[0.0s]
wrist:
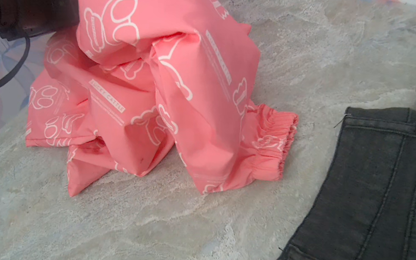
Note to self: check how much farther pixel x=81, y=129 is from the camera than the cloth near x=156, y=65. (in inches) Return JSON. {"answer_in": 5.5}
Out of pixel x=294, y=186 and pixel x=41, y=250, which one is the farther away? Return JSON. {"answer": "pixel x=41, y=250"}
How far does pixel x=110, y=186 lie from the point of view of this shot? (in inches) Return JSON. {"answer_in": 13.8}
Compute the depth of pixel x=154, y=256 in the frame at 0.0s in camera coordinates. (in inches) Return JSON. {"answer_in": 11.1}
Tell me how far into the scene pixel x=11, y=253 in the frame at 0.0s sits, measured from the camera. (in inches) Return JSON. {"answer_in": 13.4}
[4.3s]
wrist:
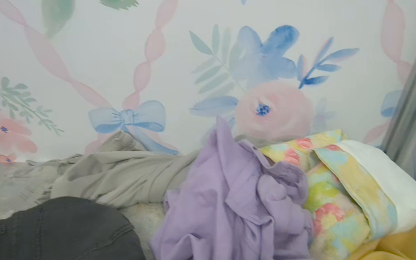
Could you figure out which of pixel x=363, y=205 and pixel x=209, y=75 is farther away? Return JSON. {"answer": "pixel x=209, y=75"}
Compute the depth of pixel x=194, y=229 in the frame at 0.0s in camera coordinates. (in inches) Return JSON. {"answer_in": 11.2}
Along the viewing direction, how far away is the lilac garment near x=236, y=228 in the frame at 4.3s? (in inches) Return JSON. {"answer_in": 12.3}
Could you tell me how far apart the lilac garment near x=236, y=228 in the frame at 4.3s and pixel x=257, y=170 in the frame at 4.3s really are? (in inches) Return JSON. {"answer_in": 3.2}
